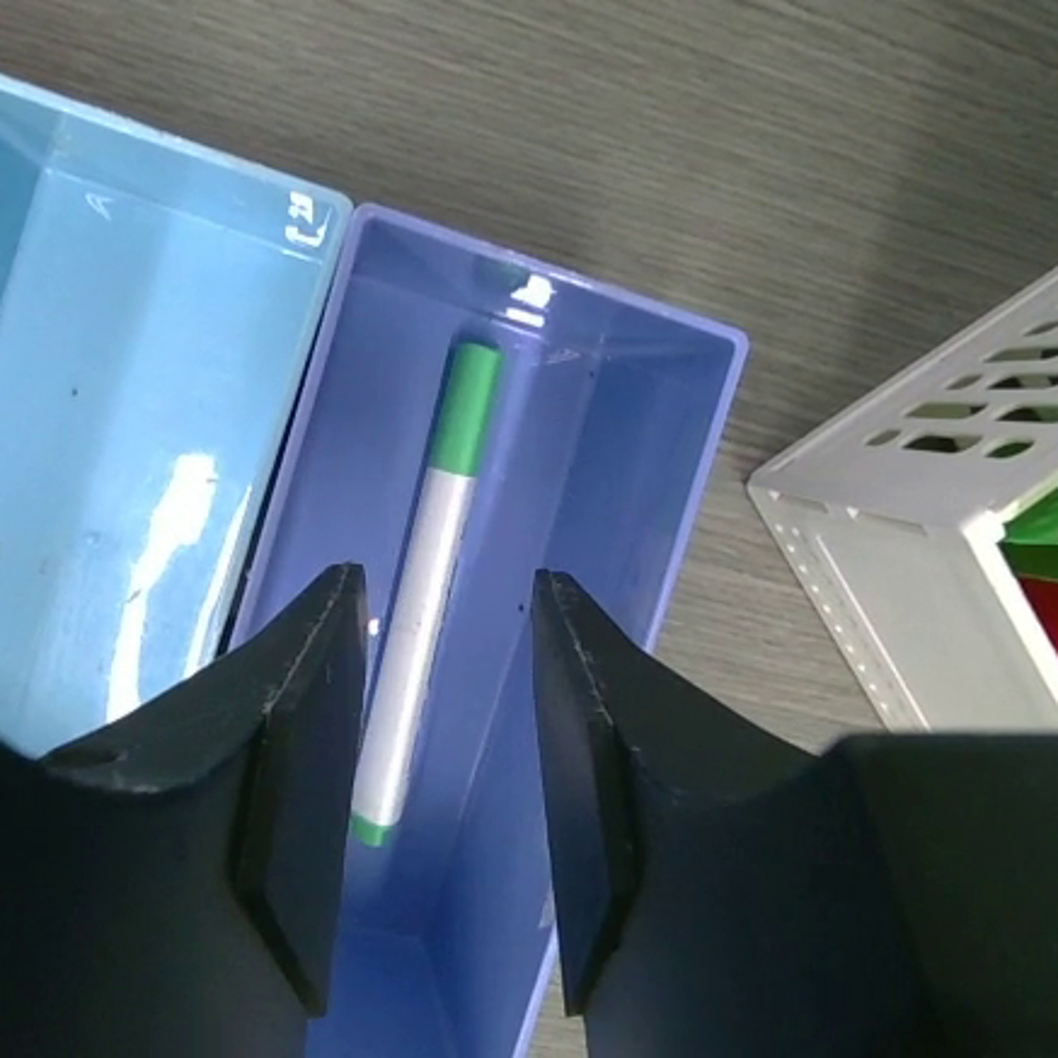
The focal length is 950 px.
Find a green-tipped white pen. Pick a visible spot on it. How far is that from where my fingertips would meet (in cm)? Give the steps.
Where the fingertips would meet: pixel (445, 590), depth ≈ 14.9 cm
Green-tipped white pen: pixel (456, 446), depth ≈ 22.0 cm
Forward = object depth - fingertip depth = 22.0 - 14.9 = 7.1 cm
Right of the fingertips ≈ 0.1 cm
Down from the fingertips ≈ -2.5 cm
Total distance = √(forward² + right² + down²) = √(7.1² + 0.1² + (-2.5)²) = 7.5 cm
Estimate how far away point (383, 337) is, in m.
0.227
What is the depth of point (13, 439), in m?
0.218
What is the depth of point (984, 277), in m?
0.252
